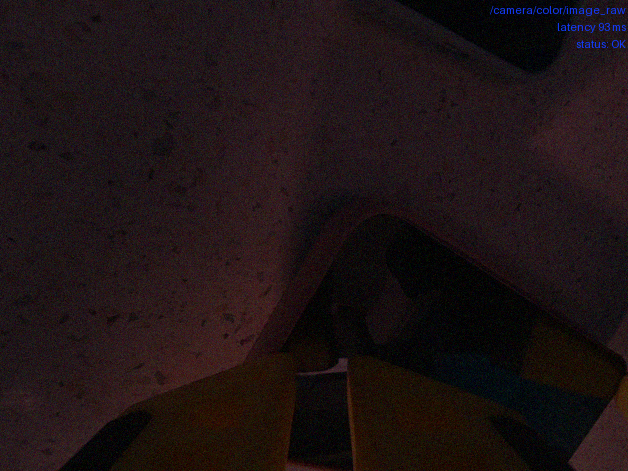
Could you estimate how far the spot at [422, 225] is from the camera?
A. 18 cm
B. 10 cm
B
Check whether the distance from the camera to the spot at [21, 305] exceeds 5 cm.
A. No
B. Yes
B
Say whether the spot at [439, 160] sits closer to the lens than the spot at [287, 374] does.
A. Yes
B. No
B
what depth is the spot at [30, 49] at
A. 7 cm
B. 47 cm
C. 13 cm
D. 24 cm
A
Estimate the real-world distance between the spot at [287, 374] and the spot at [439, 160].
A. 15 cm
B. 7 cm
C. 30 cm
B
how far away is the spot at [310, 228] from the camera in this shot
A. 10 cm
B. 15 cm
A
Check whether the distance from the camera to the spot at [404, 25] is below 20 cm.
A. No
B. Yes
B
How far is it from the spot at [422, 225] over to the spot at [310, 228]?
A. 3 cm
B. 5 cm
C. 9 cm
A
